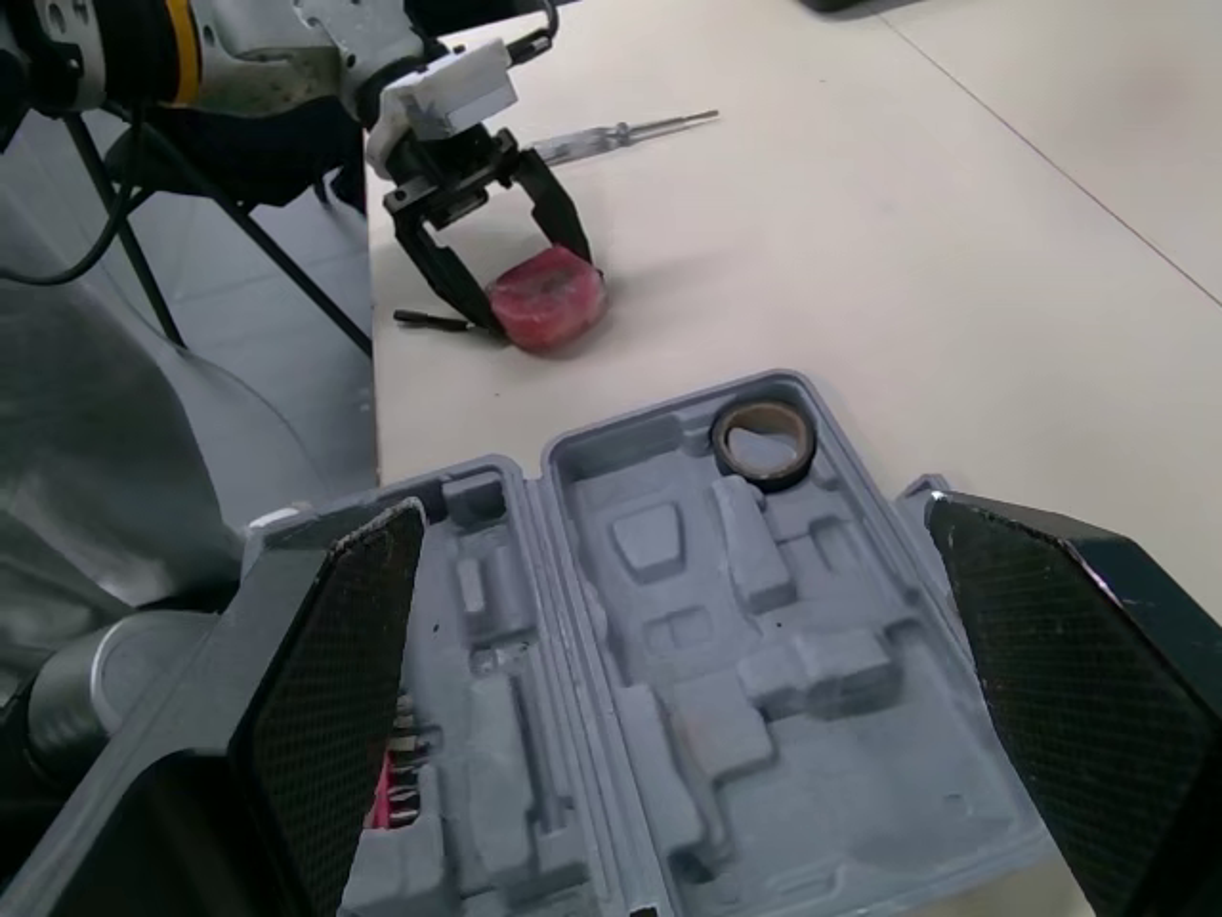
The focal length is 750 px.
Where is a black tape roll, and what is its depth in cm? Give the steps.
Position in the image: (766, 419)
Edges: (714, 421), (811, 463)
Apparent size = sqrt((811 - 714)**2 + (463 - 421)**2) = 106 px
Actual size ~ 4.4 cm
Distance = focal length * actual size / apparent size = 750 * 4.4 / 106 = 31.1 cm
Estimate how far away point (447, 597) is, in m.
0.302
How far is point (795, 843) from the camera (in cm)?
22.8
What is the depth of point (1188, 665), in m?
0.060
